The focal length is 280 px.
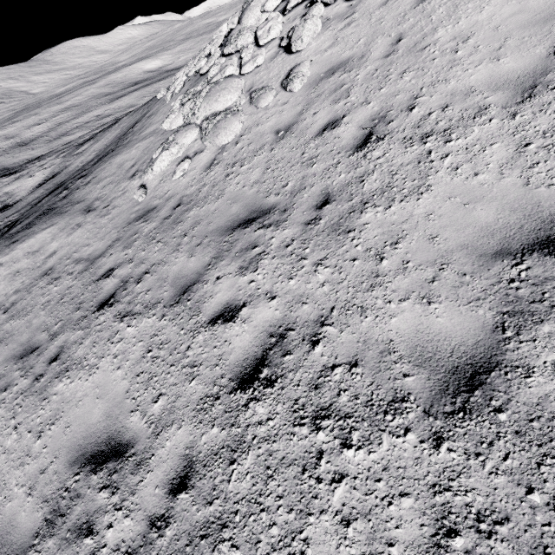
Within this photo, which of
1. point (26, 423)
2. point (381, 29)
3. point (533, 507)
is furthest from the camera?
point (381, 29)

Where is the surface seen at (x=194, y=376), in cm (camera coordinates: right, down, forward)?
(-112, 135, 377)

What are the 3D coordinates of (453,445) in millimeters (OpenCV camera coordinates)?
(1459, 1388, 2295)

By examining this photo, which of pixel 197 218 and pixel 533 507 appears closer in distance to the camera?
pixel 533 507

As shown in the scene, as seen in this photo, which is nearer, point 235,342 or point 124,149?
point 235,342

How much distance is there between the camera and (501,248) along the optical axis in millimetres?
2955

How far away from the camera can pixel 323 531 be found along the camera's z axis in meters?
2.36

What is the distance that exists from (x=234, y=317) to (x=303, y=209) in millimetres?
2122

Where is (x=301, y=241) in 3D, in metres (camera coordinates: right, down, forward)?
(0.37, -0.55, 4.25)

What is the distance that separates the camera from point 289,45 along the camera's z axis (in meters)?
8.27

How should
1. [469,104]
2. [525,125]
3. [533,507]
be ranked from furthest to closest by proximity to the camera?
[469,104], [525,125], [533,507]

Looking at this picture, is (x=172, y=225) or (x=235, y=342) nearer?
(x=235, y=342)

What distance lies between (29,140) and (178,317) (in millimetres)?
109756

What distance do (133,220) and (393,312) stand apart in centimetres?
731

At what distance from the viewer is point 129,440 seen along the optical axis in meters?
3.68

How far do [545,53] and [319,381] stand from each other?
5541mm

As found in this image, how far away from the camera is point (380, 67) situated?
5.62 meters

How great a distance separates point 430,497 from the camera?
7.19ft

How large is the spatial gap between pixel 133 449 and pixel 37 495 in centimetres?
169

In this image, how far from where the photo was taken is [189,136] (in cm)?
844

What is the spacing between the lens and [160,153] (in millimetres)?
8562

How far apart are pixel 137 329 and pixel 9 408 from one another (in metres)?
3.04

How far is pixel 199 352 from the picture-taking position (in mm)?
3955
